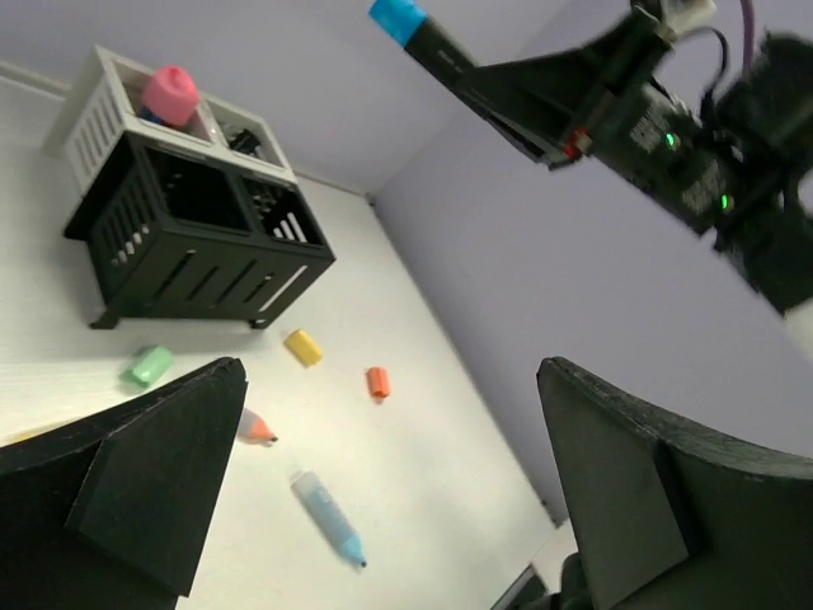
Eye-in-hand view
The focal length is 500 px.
Q: Is the gripper's horizontal pixel coordinate smaller or larger than the yellow marker near (300, 342)'s, when x is measured from the right edge of the camera image?
A: Smaller
Q: To back away from the orange-tipped marker near (252, 431), should the gripper move toward the right or left side of the image?
A: Right
Q: Would panning the wrist camera slightly left bring the orange-tipped marker near (252, 431) nearer the image centre?
A: Yes
